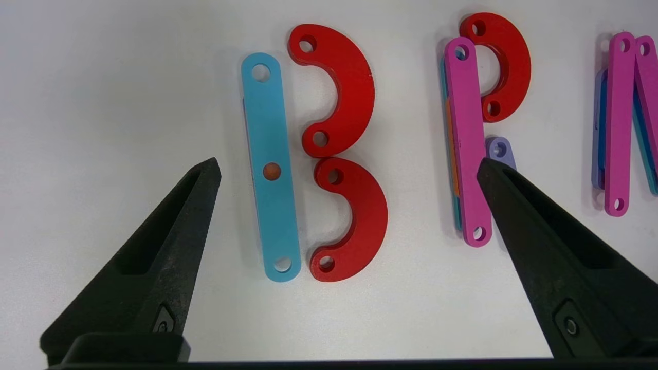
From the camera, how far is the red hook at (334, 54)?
~18.2 cm
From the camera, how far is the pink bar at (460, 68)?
~19.9 cm
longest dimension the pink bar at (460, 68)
~13.0 cm
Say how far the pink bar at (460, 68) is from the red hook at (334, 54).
~7.8 cm
